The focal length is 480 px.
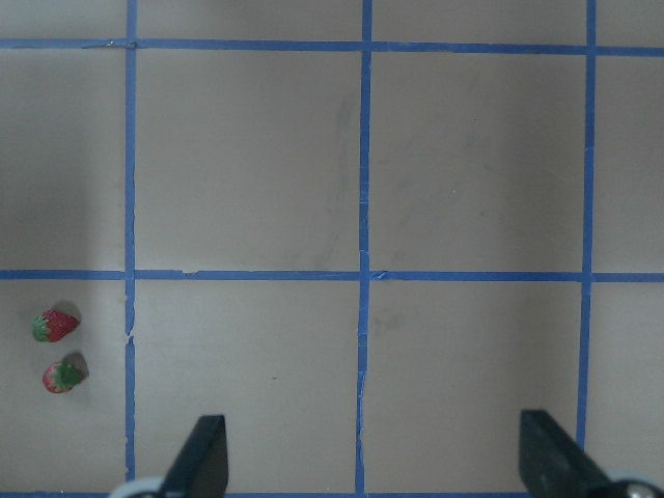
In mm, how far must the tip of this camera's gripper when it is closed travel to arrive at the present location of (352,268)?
345

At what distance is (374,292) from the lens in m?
0.505

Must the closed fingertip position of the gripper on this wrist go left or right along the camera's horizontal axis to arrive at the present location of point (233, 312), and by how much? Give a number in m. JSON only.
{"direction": "left", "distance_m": 0.116}

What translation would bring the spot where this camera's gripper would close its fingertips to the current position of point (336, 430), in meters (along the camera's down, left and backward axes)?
(0.133, 0.009, -0.350)

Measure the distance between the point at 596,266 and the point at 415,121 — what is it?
0.799 ft

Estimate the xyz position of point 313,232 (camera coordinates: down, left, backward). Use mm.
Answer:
(-18, 20, -500)

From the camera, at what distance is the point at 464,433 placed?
0.514 meters

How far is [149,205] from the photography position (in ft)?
1.626

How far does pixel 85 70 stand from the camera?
0.488m

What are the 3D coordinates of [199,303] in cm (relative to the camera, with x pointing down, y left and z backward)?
(5.5, 13.9, -50.1)

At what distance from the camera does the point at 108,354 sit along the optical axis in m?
0.502

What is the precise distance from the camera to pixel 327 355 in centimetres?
50.7

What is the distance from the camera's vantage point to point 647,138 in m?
0.501

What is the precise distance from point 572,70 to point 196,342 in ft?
1.580

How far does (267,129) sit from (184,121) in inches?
3.34

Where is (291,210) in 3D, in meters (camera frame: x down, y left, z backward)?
(-0.042, 0.044, -0.499)

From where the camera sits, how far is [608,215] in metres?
0.505

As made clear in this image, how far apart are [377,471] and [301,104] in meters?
0.395

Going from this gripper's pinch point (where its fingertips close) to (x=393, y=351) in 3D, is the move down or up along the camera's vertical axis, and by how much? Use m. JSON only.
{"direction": "down", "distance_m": 0.048}

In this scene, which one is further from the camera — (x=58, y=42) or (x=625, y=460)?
(x=625, y=460)

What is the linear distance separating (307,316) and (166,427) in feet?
0.622

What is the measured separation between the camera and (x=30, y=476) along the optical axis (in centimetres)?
50.6

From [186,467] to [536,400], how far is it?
483mm
